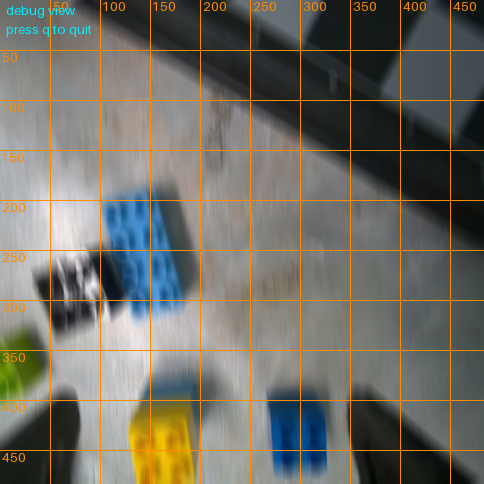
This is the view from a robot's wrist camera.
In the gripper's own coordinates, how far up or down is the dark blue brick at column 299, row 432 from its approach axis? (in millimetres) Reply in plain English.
In the gripper frame, the vertical correction needed to align with the dark blue brick at column 299, row 432 is 79 mm down.
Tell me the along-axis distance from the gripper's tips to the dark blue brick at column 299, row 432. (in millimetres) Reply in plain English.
Along the gripper's pointing direction, the dark blue brick at column 299, row 432 lies ahead of the fingertips by 41 mm.
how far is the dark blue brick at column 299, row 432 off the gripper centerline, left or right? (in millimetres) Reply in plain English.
The arm's lateral step to align the jaws with the dark blue brick at column 299, row 432 is 52 mm to the right.
